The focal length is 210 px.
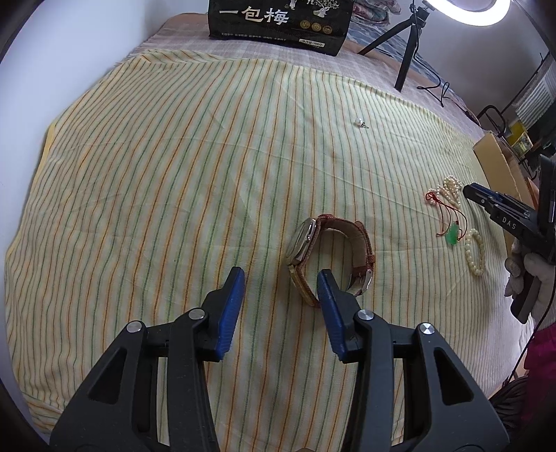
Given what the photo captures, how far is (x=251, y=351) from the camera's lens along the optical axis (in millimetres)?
107

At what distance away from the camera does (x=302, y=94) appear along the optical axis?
0.21 metres

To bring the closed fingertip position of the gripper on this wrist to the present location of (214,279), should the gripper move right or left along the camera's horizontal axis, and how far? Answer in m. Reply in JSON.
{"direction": "left", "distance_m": 0.037}

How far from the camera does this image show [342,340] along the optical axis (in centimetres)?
6.7

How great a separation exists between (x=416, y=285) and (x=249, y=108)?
0.706ft

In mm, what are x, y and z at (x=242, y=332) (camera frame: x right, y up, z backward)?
(-21, -65, -110)

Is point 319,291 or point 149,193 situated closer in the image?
point 319,291

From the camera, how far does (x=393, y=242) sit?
6.14 inches

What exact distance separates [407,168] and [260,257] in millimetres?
182

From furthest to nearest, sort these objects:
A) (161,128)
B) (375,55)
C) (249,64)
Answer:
(375,55) → (249,64) → (161,128)

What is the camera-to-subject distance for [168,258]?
0.382 ft

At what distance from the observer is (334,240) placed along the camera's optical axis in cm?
14.6

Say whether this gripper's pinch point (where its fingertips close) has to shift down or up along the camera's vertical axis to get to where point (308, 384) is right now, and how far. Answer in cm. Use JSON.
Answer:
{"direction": "down", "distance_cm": 6.9}

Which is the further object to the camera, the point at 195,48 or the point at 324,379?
the point at 195,48

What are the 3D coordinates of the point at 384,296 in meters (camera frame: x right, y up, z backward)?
(0.078, -0.057, -0.138)

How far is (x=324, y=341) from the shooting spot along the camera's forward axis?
11.8 cm

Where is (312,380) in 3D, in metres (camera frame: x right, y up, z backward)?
(0.021, -0.102, -0.106)

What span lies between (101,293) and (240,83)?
227 mm

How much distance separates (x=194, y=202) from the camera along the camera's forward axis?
133 mm

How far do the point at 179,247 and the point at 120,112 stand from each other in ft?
0.52

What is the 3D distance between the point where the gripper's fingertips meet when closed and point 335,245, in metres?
0.04

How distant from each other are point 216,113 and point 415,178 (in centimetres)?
21.0

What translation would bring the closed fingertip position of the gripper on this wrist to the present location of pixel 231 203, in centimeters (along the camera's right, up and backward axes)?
(-3.1, 4.5, -0.8)

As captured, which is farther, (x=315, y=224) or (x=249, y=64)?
(x=249, y=64)

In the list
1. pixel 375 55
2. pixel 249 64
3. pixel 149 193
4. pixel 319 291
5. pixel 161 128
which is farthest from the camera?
pixel 375 55

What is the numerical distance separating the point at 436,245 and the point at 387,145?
0.386ft

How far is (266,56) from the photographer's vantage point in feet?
0.77
